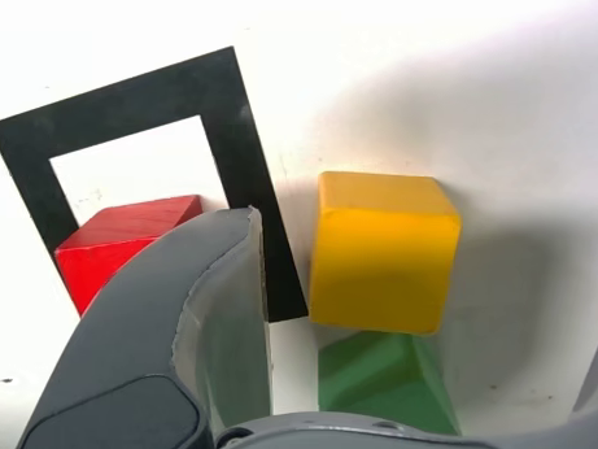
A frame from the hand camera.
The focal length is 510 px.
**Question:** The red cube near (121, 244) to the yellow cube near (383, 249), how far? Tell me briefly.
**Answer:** approx 8.0cm

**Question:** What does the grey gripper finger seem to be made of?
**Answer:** Probably plastic or rubber

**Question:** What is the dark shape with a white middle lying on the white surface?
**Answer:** It is a black square outline, like a thick frame marked on the surface.

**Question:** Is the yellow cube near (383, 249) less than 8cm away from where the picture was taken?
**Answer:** No.

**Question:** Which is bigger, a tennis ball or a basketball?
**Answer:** A basketball is bigger than a tennis ball.

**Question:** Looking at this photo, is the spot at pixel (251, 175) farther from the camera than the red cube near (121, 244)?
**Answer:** Yes.

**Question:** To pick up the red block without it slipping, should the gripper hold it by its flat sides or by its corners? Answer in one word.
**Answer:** Sides

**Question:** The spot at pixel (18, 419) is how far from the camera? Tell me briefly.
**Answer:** Maybe 23.5cm.

